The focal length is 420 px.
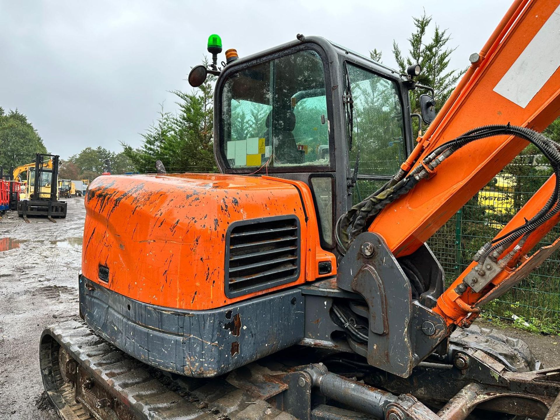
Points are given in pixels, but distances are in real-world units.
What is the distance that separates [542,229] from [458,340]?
1.31 meters

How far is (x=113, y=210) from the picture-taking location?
265 centimetres

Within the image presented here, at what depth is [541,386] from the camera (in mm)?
2373

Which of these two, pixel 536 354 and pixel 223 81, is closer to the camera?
pixel 223 81

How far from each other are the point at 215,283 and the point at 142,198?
2.36 ft

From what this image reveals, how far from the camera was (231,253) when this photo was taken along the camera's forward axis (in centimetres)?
227

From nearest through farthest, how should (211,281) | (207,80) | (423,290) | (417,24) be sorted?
(211,281) → (423,290) → (417,24) → (207,80)

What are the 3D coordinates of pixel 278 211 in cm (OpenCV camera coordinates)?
(-1, 1, 248)

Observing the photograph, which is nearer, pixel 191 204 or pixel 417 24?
pixel 191 204

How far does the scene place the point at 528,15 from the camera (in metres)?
1.83

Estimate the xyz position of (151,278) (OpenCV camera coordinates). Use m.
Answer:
(-0.70, 0.37, 2.29)

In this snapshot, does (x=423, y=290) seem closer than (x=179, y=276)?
No

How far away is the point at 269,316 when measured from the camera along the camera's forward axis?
239cm

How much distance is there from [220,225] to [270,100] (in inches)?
49.6

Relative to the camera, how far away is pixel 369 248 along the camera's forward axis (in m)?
2.26

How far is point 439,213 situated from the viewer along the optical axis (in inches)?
85.0

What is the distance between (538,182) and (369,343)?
455cm

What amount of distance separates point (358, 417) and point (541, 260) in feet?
4.19

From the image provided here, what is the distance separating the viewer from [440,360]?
2705 millimetres

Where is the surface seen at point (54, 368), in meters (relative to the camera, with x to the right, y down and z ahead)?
(-2.02, 1.41, 3.73)

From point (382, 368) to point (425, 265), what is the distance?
2.45 ft

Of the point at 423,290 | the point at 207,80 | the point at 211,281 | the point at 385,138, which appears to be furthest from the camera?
the point at 207,80

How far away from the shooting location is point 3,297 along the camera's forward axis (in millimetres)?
6734
